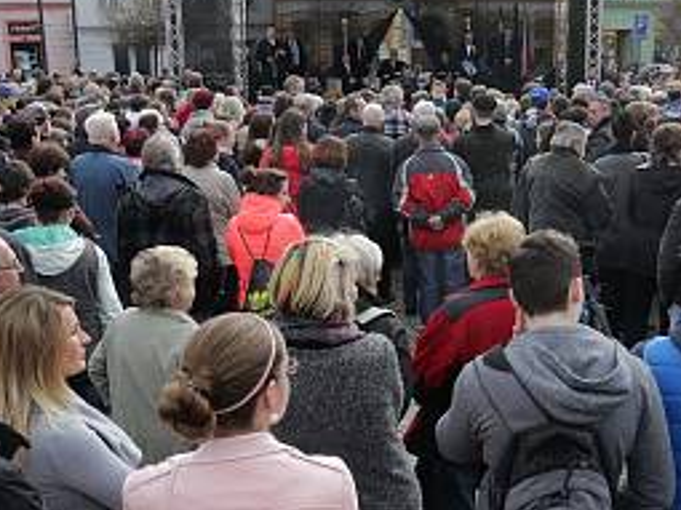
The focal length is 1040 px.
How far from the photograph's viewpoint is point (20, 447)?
7.45 feet

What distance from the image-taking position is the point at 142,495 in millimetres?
2212

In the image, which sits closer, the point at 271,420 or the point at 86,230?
the point at 271,420

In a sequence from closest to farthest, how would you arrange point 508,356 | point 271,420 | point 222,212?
1. point 271,420
2. point 508,356
3. point 222,212

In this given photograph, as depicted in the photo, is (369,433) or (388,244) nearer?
(369,433)

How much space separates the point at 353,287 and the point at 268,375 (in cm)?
91

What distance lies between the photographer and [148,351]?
147 inches

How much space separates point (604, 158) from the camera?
713 cm

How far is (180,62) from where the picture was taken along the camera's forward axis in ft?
60.2

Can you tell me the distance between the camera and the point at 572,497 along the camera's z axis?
8.11 ft

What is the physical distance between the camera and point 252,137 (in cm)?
874

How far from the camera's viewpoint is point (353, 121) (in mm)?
9673

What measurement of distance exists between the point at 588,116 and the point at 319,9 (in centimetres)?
1961

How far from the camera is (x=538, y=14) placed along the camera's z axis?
27.4m

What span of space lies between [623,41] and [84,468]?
1470 inches

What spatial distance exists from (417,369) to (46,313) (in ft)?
4.37

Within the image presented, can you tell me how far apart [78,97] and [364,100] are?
5057mm

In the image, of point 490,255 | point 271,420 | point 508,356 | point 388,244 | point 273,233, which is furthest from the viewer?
point 388,244

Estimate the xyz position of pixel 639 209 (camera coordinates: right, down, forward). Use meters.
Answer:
(1.88, -0.28, 6.40)

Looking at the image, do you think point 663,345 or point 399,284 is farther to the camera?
point 399,284

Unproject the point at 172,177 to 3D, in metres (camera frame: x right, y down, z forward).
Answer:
(-0.97, -0.44, 6.25)

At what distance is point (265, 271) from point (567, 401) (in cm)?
326

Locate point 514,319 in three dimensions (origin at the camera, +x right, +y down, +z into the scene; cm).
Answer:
(58, 22, 341)
